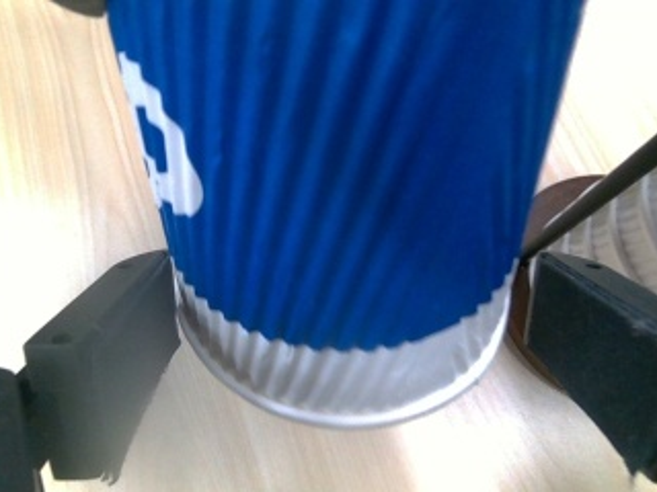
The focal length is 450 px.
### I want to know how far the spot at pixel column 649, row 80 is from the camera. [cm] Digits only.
24.2

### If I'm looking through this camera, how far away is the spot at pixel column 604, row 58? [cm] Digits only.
24.7

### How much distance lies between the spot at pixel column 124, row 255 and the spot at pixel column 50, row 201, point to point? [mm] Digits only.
53

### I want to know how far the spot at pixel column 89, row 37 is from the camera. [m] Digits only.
0.259

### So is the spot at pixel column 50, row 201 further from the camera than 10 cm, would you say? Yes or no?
yes

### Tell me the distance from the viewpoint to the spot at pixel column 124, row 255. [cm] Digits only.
21.7

